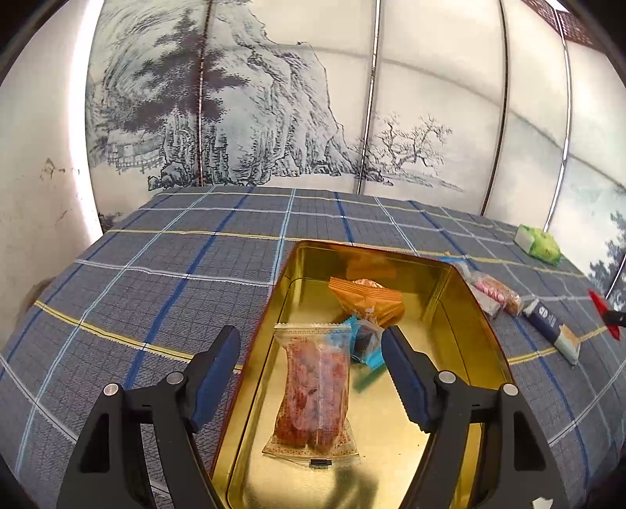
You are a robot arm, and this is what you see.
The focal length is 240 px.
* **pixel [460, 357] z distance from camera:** 185 mm
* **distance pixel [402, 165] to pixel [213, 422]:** 774 mm
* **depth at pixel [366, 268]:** 250 mm
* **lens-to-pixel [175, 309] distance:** 209 mm
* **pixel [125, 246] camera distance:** 298 mm
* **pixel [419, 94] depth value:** 542 mm
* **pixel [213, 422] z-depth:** 127 mm
